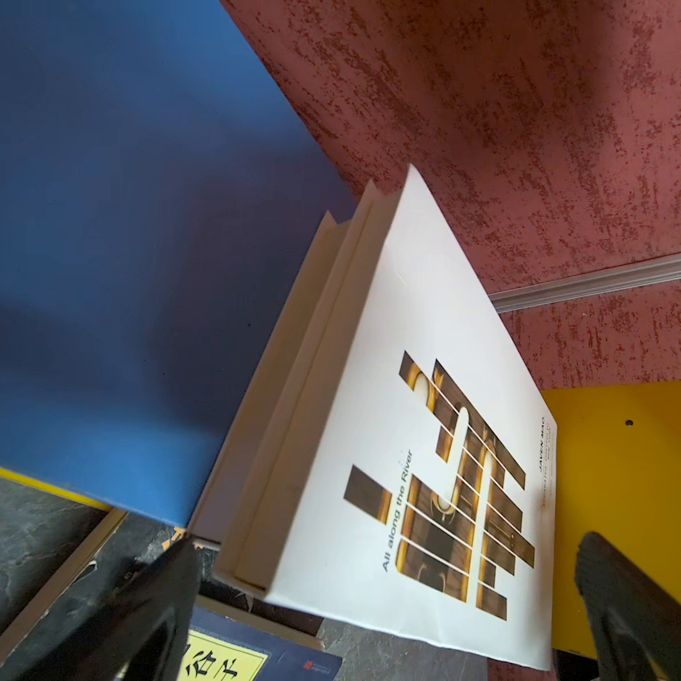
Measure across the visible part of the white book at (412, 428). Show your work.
True span ≈ 15.8 cm
Opposite edges: (361, 626), (459, 247)
Span in pixels = √((459 − 361)² + (626 − 247)²) = 391 px
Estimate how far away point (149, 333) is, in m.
0.14
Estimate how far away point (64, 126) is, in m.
0.13
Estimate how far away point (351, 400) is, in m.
0.12
